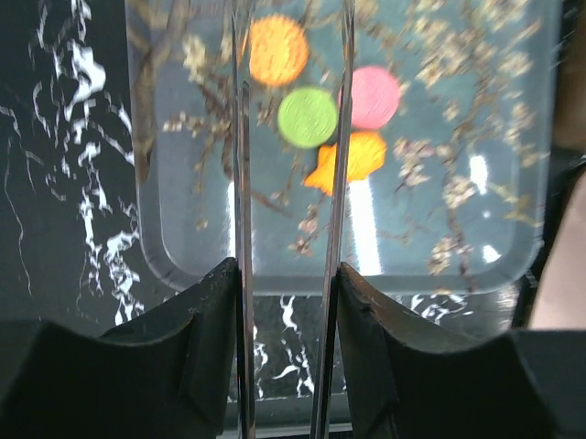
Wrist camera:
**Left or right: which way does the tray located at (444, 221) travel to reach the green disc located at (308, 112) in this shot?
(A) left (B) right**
A

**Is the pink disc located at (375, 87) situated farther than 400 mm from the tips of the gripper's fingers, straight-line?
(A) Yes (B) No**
B

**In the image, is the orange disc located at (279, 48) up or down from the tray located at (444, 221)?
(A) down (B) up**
B

